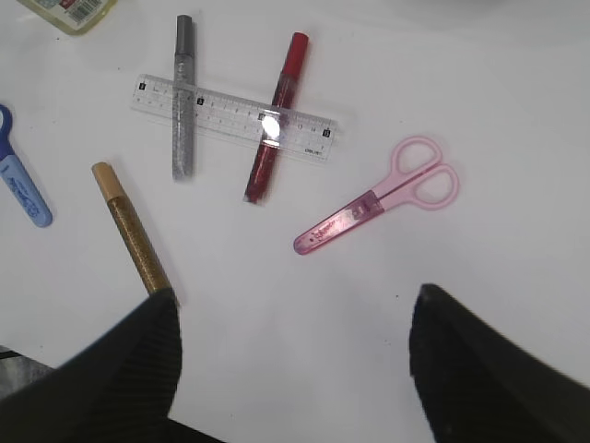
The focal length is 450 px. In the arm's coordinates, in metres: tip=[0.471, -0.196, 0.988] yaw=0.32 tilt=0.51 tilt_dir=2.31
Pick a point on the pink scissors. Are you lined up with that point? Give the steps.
Pink scissors: at (398, 189)
Going straight down, the gripper lands at: (350, 250)
Error right in the image ≈ 0.033 m
Error up in the image ≈ 0.044 m
Image right, in the arm's axes = (cos(yaw), sin(yaw)) = (cos(0.32), sin(0.32)) = (0.949, 0.315)
Image up, in the arm's axes = (-sin(yaw), cos(yaw)) = (-0.315, 0.949)
Move = error right · image right + error up · image up = 0.033 · (0.949, 0.315) + 0.044 · (-0.315, 0.949) = (0.017, 0.052) m
Goal = tip + move = (0.471, -0.196) + (0.017, 0.052) = (0.488, -0.144) m
Distance to move = √(0.017² + 0.052²) = 0.055 m
Lined up (within 0.02 m)? 0.055 ≥ 0.02, so no
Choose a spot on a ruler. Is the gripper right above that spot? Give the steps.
Ruler: at (304, 136)
Going straight down, the gripper lands at: (350, 250)
Error right in the image ≈ -0.032 m
Error up in the image ≈ 0.082 m
Image right, in the arm's axes = (cos(yaw), sin(yaw)) = (cos(0.32), sin(0.32)) = (0.949, 0.315)
Image up, in the arm's axes = (-sin(yaw), cos(yaw)) = (-0.315, 0.949)
Move = error right · image right + error up · image up = -0.032 · (0.949, 0.315) + 0.082 · (-0.315, 0.949) = (-0.056, 0.068) m
Goal = tip + move = (0.471, -0.196) + (-0.056, 0.068) = (0.415, -0.128) m
Distance to move = √((-0.056)² + 0.068²) = 0.088 m
Lined up (within 0.02 m)? 0.088 ≥ 0.02, so no
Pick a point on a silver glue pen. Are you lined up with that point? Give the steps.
Silver glue pen: at (182, 101)
Going straight down, the gripper lands at: (350, 250)
Error right in the image ≈ -0.126 m
Error up in the image ≈ 0.111 m
Image right, in the arm's axes = (cos(yaw), sin(yaw)) = (cos(0.32), sin(0.32)) = (0.949, 0.315)
Image up, in the arm's axes = (-sin(yaw), cos(yaw)) = (-0.315, 0.949)
Move = error right · image right + error up · image up = -0.126 · (0.949, 0.315) + 0.111 · (-0.315, 0.949) = (-0.155, 0.066) m
Goal = tip + move = (0.471, -0.196) + (-0.155, 0.066) = (0.316, -0.130) m
Distance to move = √((-0.155)² + 0.066²) = 0.168 m
Lined up (within 0.02 m)? 0.168 ≥ 0.02, so no
